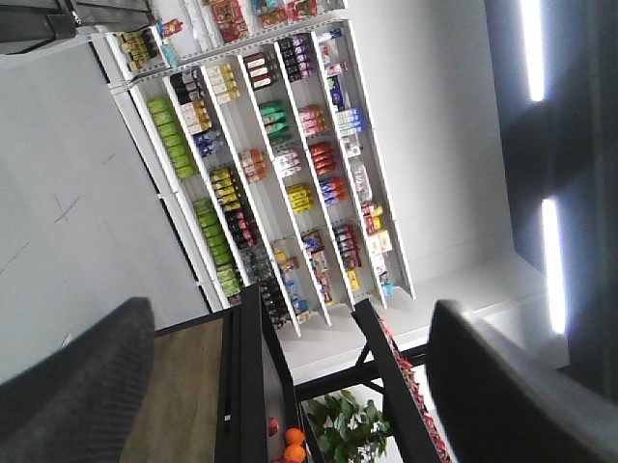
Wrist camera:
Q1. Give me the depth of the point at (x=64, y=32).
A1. 0.77 meters

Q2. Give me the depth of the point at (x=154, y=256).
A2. 3.44 meters

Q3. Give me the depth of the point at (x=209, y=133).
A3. 3.98 meters

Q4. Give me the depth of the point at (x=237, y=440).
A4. 1.74 meters

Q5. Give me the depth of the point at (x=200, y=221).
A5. 4.34 meters

